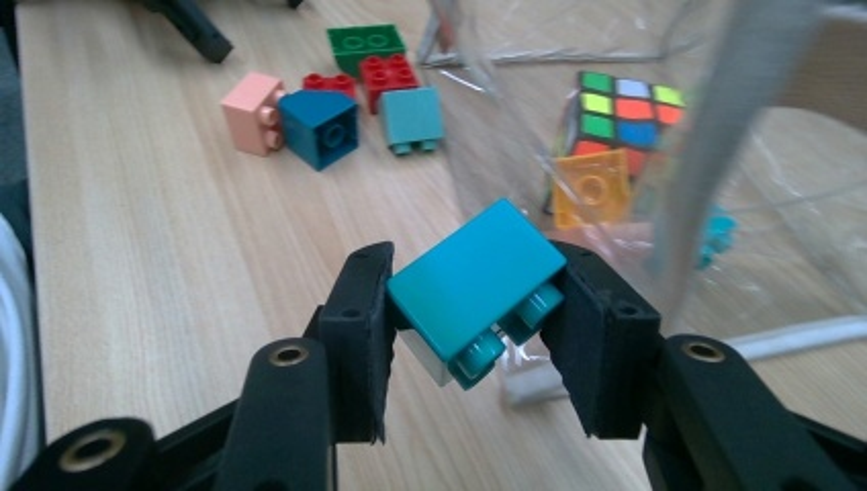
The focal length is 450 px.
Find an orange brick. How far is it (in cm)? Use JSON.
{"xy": [589, 187], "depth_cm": 19.9}
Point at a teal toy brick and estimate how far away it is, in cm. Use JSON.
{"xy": [471, 281], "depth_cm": 8.7}
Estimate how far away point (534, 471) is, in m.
0.171
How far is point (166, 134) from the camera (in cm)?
25.6
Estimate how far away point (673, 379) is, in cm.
6.5
